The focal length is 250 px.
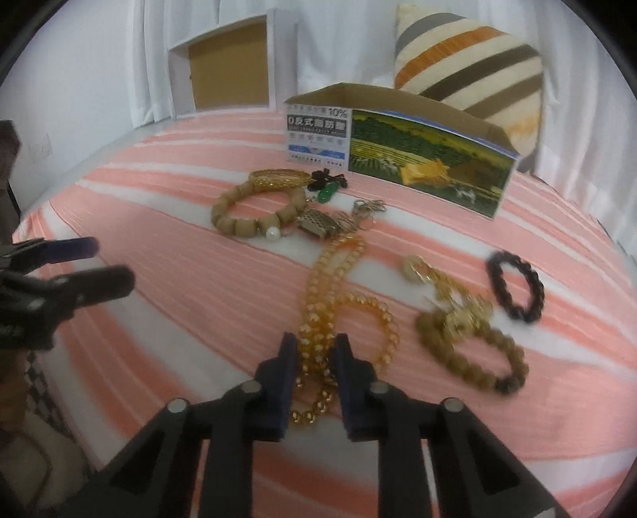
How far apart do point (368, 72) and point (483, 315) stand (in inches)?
24.55

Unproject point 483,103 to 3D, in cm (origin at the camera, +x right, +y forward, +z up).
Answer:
(37.4, 33.7, 37.6)

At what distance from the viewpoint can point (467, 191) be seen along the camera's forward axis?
219 mm

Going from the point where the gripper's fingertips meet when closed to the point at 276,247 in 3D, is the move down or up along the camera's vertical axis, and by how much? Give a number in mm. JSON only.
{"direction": "up", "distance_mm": 57}

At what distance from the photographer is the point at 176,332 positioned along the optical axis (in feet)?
0.428

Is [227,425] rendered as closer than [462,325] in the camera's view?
Yes

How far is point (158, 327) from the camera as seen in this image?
0.132 meters

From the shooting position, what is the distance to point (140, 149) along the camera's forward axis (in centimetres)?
43.0

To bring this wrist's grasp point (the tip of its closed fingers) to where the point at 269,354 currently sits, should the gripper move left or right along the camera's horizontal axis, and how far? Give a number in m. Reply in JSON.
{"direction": "left", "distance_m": 0.025}

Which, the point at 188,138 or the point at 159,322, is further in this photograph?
the point at 188,138

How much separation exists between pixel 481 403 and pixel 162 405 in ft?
0.582

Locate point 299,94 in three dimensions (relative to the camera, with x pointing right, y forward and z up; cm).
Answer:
(-4.1, 58.1, 53.7)

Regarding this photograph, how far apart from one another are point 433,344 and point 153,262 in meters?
0.212

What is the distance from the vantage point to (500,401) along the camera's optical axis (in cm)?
9.9

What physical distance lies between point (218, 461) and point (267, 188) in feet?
0.777

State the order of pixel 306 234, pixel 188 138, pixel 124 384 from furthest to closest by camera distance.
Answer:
1. pixel 188 138
2. pixel 306 234
3. pixel 124 384

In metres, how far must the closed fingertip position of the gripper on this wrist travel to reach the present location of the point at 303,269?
0.056

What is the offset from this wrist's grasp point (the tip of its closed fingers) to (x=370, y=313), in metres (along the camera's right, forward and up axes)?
(0.033, 0.015, 0.013)

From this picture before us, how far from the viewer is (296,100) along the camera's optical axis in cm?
26.7

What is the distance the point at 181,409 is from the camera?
0.062 m

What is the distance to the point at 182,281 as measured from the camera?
0.158 metres

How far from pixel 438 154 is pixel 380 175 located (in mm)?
74

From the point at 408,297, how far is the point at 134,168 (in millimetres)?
486

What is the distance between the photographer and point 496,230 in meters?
0.213

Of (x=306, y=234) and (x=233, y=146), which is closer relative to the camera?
(x=306, y=234)

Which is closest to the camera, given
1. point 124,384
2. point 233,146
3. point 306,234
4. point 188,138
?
point 124,384

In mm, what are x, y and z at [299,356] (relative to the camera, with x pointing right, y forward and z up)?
(-7, 121, -42)
